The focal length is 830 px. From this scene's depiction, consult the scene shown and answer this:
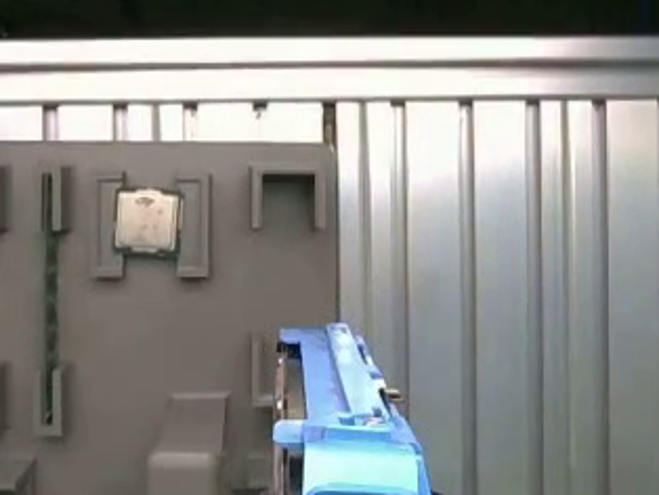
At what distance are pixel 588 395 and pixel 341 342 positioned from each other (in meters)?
0.332

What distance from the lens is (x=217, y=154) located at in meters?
0.461

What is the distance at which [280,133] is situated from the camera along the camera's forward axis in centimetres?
47.1

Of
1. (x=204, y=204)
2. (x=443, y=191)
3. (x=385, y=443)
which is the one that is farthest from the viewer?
(x=443, y=191)

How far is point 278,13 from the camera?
127.7 cm

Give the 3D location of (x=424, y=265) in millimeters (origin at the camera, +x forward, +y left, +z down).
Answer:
(484, -55, 10)

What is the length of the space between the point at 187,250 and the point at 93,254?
52mm

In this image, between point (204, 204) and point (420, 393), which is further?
point (420, 393)

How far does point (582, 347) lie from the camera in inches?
19.46

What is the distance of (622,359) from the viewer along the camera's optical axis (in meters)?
0.497

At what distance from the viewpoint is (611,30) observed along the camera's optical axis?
1337 millimetres

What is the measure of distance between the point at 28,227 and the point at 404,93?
224 mm

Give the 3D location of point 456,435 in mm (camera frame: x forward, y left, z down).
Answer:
(491, -73, 108)

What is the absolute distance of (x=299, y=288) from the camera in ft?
1.543

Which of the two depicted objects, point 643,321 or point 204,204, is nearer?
point 204,204

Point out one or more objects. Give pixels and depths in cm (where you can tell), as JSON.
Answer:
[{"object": "chip", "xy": [147, 223], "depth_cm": 44.9}, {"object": "grey tray", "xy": [154, 403]}]

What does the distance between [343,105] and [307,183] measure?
0.164 ft

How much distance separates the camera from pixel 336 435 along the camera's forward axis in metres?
0.137
